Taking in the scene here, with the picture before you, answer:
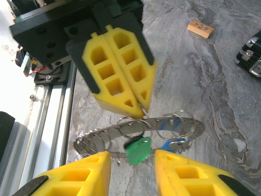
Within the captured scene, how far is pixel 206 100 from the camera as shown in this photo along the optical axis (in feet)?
1.022

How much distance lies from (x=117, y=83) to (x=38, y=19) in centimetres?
6.3

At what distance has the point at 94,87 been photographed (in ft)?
0.338

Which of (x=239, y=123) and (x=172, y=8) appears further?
(x=172, y=8)

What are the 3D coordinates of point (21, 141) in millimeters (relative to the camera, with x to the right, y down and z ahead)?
(-191, 76, 276)

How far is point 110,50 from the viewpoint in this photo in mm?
106

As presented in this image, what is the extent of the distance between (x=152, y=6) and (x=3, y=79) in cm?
44.9

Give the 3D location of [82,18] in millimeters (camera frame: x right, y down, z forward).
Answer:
(-34, -55, 110)

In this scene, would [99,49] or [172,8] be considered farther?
[172,8]

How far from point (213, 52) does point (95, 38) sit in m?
0.362

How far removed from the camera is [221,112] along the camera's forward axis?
0.297 meters

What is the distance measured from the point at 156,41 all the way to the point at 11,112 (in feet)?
1.178

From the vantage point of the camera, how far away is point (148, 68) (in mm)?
111

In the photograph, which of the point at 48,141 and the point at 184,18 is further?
the point at 184,18

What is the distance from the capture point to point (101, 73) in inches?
4.24

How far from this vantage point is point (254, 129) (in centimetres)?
27.8

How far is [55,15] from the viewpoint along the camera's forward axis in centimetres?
10.0
